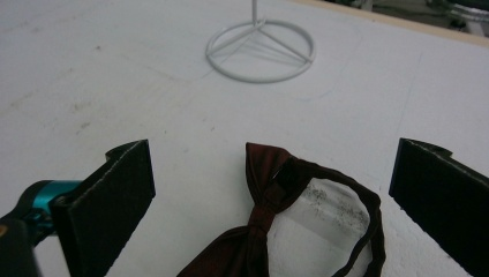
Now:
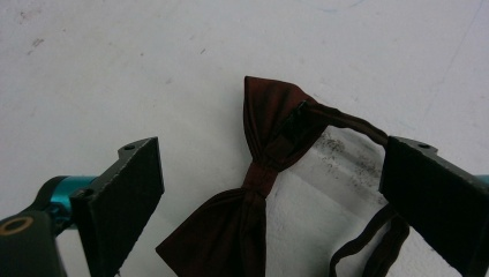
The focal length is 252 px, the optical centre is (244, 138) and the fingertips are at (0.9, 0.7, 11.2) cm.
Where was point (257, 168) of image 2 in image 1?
[258, 209]
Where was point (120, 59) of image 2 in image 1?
[148, 135]
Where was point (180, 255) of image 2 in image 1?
out of view
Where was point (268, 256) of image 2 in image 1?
out of view
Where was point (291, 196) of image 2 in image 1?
[287, 236]
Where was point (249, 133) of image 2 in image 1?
[251, 183]
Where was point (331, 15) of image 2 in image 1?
[306, 103]
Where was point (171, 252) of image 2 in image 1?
out of view
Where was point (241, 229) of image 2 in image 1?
[248, 258]
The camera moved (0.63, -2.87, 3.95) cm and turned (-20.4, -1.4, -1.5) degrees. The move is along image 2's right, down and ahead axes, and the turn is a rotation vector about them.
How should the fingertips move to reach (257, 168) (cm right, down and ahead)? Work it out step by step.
In image 1: (258, 209)
Lens distortion: small
Corrected for the turn = (258, 209) rotated by (20.4, 1.4, 1.5) degrees = (263, 118)
Disparity in y = 118 - 168 = -50 px
Pixels from centre = 118 - 138 = -20 px
Depth = (focal length * move down - pixels from centre * move ahead) / disparity = (252 * (-2.87) - (-20) * 3.95) / (-50) = (-723.24 - (-79)) / (-50) = -644.24 / (-50) = 12.9 cm
Right of the camera = (x - centre x) * depth / focal length = (257 - 244) * 12.9 / 252 = 0.7 cm
Down from the camera = (y - centre y) * depth / focal length = (168 - 138) * 12.9 / 252 = 1.5 cm
From the fingertips = (right, down, depth) - fingertips = (0.7, 1.5, 12.9) - (0.9, 0.7, 11.2) = (-0.2, 0.8, 1.7) cm
Between the fingers? maybe
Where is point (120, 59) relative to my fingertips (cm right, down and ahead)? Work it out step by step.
In image 1: (148, 135)
Lens distortion: small
Corrected for the turn = (148, 135) rotated by (20.4, 1.4, 1.5) degrees = (150, 39)
Disparity in x = 150 - 120 = 30 px
Pixels from centre = 150 - 244 = -94 px
Depth = (focal length * move right - pixels from centre * move ahead) / disparity = (252 * 0.63 - (-94) * 3.95) / 30 = (158.76 - (-371.3)) / 30 = 530.06 / 30 = 17.7 cm
Right of the camera = (x - centre x) * depth / focal length = (120 - 244) * 17.7 / 252 = -8.7 cm
Down from the camera = (y - centre y) * depth / focal length = (59 - 138) * 17.7 / 252 = -5.5 cm
From the fingertips = (right, down, depth) - fingertips = (-8.7, -5.5, 17.7) - (0.9, 0.7, 11.2) = (-9.6, -6.2, 6.5) cm
Between the fingers? no
